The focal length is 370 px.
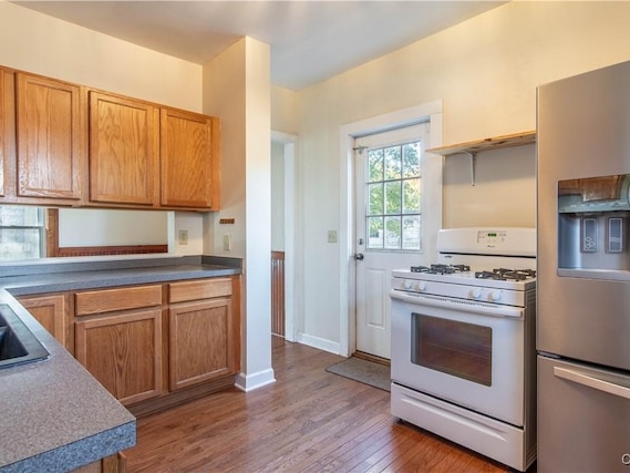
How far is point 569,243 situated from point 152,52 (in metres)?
3.04

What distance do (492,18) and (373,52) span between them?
0.89 metres

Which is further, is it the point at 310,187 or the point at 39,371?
the point at 310,187

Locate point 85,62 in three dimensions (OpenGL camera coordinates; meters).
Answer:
(-1.58, 1.20, -2.56)

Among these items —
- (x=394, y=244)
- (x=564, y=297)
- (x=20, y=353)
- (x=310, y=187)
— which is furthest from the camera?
(x=310, y=187)

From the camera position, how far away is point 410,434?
6.92 feet

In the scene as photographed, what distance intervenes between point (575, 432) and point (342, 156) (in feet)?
8.34

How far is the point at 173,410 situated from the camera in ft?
7.85

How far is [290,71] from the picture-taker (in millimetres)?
3342

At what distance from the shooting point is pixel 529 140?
2199 mm

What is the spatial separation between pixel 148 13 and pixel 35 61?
775mm

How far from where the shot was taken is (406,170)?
3.03 meters

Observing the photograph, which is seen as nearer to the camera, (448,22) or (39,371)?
(39,371)

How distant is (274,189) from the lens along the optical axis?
419cm

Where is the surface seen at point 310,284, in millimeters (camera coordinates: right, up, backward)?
(-45, -477, -3728)

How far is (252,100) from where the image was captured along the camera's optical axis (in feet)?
9.05

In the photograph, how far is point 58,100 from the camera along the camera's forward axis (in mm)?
2238

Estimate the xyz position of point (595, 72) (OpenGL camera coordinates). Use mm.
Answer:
(1130, 661, -1513)

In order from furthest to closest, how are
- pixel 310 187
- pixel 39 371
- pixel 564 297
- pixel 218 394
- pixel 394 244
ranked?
pixel 310 187, pixel 394 244, pixel 218 394, pixel 564 297, pixel 39 371

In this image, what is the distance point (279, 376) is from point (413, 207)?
171 centimetres

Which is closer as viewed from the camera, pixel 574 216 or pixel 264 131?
pixel 574 216

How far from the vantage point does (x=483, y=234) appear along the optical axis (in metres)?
2.39

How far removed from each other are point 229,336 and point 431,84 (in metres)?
2.38
